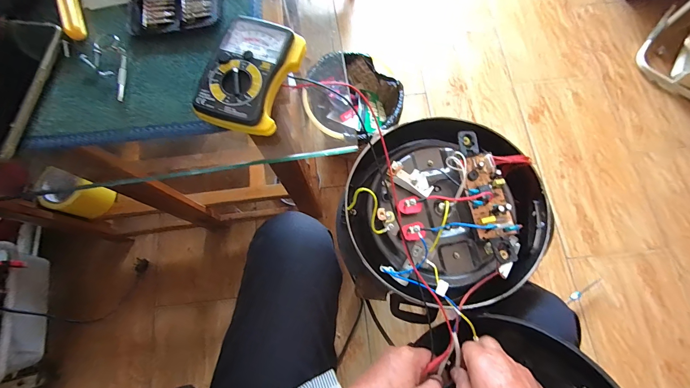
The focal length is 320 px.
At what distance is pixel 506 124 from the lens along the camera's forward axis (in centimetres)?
106.4

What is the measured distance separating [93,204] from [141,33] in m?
0.589

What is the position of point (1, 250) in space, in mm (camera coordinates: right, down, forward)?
(-763, 126, 709)

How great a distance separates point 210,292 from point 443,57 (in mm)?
1131

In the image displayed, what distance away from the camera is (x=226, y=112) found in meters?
0.297

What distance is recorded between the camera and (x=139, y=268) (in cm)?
95.0

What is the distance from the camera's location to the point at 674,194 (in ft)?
3.286

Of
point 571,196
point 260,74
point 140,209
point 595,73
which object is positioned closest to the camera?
point 260,74

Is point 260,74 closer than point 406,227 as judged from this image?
Yes

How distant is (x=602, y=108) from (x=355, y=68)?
86.8 centimetres

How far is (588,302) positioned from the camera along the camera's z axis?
2.980 feet

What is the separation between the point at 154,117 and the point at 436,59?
1092 mm

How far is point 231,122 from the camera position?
30.0 cm

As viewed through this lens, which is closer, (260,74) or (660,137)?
(260,74)

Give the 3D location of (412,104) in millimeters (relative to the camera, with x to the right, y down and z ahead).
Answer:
(232, -308, 1099)

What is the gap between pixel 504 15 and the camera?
47.59 inches

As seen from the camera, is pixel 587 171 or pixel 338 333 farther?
pixel 587 171

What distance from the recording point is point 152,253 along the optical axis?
3.156 ft

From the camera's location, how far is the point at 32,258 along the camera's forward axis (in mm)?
768

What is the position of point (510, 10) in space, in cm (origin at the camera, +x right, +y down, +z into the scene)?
(62.7, -69.5, 121.3)

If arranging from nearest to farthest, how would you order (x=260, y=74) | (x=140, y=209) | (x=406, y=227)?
(x=260, y=74), (x=406, y=227), (x=140, y=209)

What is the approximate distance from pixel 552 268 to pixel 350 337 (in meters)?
0.625

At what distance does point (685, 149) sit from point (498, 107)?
611 mm
